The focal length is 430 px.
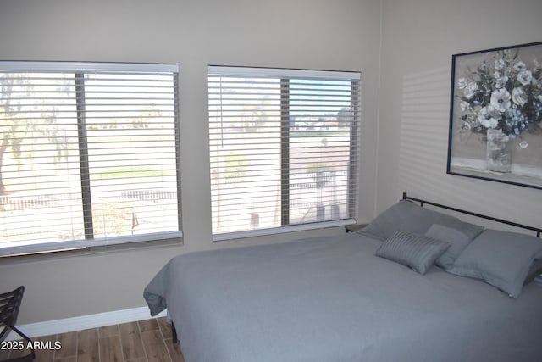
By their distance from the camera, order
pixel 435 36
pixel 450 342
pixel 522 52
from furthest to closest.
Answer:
pixel 435 36 → pixel 522 52 → pixel 450 342

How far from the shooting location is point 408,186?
3.92 metres

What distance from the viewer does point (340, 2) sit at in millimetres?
3990

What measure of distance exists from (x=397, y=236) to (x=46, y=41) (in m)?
2.93

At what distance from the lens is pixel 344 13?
13.2 feet

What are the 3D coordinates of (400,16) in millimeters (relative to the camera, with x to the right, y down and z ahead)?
(1171, -1490, 3912)

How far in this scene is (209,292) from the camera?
8.31 feet

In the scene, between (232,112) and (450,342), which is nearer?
(450,342)

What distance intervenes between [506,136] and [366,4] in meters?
1.90

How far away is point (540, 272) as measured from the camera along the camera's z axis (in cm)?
265

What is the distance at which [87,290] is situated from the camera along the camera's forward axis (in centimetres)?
352

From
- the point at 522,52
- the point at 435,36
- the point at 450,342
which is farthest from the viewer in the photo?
the point at 435,36

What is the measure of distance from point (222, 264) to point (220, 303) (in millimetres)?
617

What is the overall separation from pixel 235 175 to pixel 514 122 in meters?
2.18

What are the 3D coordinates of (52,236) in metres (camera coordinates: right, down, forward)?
(-1.72, 0.44, 3.38)

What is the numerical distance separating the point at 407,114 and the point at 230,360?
279 centimetres

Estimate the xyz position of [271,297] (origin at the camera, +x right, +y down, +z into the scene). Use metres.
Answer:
(0.00, 0.66, 2.44)

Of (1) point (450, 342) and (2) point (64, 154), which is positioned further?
(2) point (64, 154)

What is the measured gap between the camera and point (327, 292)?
8.27 feet

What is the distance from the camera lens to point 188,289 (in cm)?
266

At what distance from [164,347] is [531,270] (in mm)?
2562

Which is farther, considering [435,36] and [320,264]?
[435,36]

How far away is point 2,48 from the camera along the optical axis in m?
3.08
